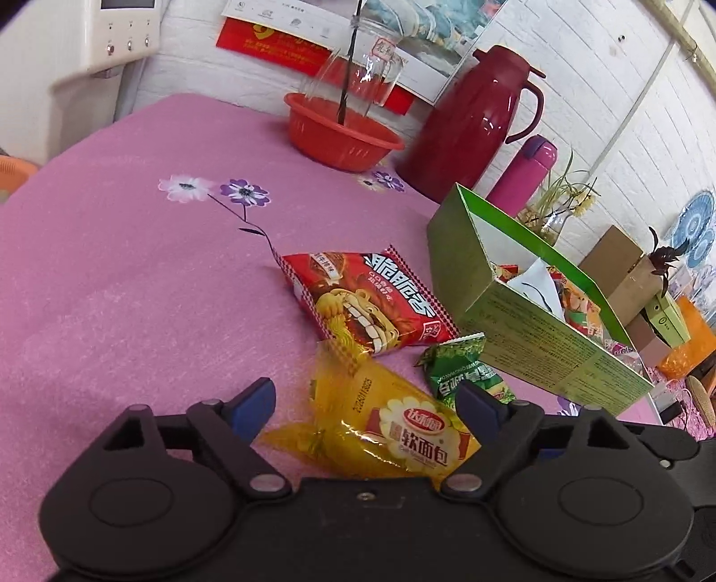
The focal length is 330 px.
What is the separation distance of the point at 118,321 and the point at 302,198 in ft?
0.716

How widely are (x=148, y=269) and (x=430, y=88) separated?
521 mm

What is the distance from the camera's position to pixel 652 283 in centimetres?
70.9

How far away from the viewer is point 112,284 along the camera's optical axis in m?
0.148

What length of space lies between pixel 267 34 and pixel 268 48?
2.7 centimetres

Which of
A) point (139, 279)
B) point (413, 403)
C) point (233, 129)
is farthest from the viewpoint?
point (233, 129)

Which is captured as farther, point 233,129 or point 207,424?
point 233,129

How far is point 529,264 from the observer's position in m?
0.417

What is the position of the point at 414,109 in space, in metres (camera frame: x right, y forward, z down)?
(0.085, 0.512, -0.349)

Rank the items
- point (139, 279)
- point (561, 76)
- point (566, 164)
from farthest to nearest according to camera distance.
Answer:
point (566, 164) > point (561, 76) > point (139, 279)

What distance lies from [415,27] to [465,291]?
46.5 cm

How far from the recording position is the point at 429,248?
0.358 m

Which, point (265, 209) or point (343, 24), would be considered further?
point (343, 24)

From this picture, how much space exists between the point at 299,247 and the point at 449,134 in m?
0.357

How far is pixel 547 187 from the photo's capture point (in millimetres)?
537

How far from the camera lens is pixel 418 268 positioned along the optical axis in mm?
318

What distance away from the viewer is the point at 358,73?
0.370 metres

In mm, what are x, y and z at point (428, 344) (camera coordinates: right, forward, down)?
(42, 226, 26)

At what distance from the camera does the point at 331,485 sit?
0.191 feet

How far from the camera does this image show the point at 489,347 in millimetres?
246

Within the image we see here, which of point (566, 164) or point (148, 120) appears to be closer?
point (148, 120)

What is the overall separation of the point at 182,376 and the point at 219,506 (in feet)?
0.355

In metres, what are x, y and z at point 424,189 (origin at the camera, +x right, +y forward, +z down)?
(0.094, 0.517, -0.192)
